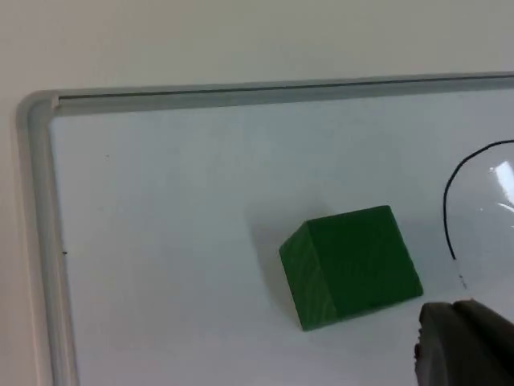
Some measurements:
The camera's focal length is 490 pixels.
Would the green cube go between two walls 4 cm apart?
No

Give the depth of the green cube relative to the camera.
Approximately 23.8 cm

